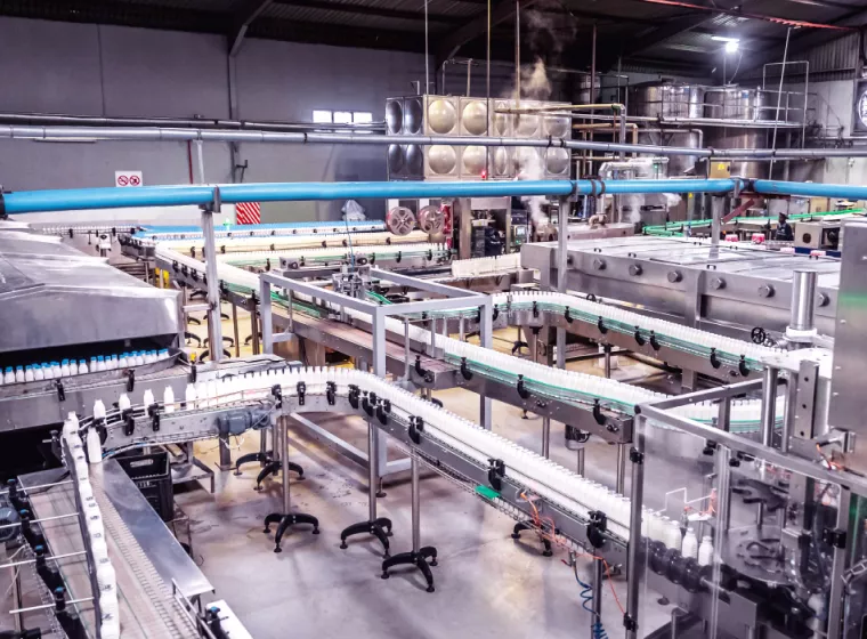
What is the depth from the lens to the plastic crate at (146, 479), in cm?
362.3
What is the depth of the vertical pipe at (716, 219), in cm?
527.0
